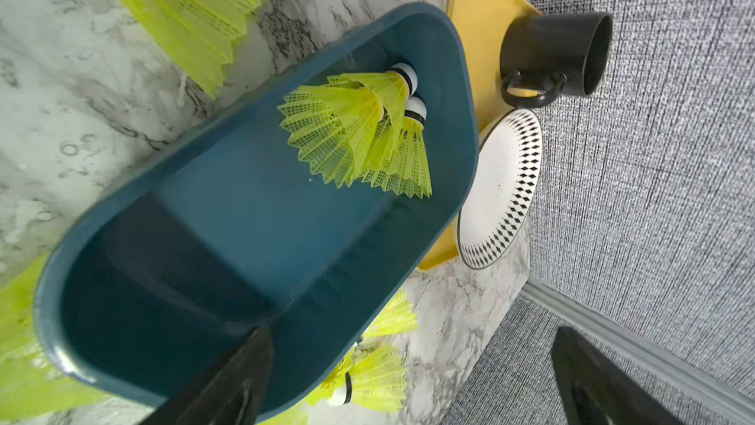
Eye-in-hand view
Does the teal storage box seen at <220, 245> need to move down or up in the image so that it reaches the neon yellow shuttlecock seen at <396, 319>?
down
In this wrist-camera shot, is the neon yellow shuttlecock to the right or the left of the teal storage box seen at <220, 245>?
right
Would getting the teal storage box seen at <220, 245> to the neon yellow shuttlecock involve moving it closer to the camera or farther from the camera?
farther
